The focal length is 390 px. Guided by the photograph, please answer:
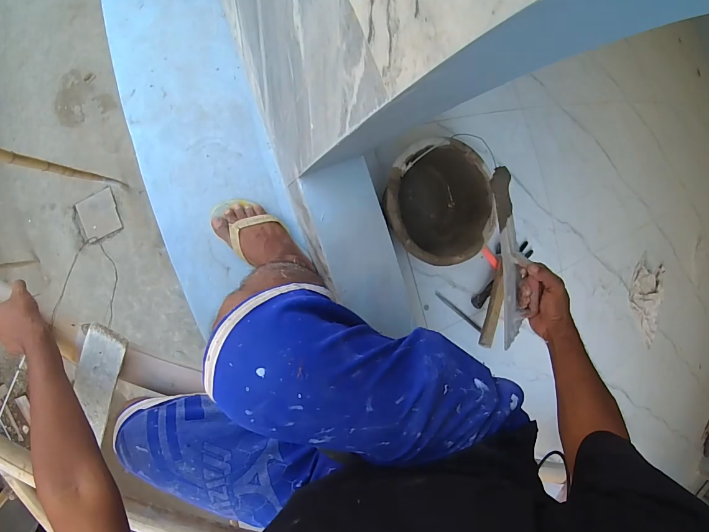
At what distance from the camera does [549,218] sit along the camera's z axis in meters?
1.028

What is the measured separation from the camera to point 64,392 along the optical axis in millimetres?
333

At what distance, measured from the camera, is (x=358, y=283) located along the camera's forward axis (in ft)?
2.194

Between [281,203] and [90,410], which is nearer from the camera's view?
[90,410]

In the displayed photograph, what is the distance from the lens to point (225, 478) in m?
0.414

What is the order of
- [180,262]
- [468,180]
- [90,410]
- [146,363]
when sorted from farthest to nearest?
[468,180] → [180,262] → [146,363] → [90,410]

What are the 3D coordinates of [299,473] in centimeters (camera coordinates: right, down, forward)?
(-7.3, 28.1, 46.5)

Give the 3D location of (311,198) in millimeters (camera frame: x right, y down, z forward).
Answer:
(-72, -113, 633)

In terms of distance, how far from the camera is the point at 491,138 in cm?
94.0

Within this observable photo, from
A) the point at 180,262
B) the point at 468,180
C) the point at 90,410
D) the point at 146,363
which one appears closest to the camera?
the point at 90,410

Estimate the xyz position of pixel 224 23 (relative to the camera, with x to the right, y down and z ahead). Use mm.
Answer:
(-273, -541, 686)

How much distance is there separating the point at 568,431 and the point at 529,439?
59 mm

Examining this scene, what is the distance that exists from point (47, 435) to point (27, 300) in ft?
0.701

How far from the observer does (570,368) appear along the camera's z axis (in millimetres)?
479

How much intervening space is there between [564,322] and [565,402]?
0.125 metres

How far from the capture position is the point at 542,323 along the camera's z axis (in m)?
0.559

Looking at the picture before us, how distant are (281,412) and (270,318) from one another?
0.078m

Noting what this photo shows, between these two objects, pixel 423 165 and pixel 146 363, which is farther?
pixel 423 165

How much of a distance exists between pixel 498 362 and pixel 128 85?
1.178 m

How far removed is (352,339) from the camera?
13.25 inches

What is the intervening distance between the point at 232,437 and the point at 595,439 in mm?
446

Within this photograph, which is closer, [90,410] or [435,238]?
[90,410]

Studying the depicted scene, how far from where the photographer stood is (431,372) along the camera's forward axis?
14.18 inches
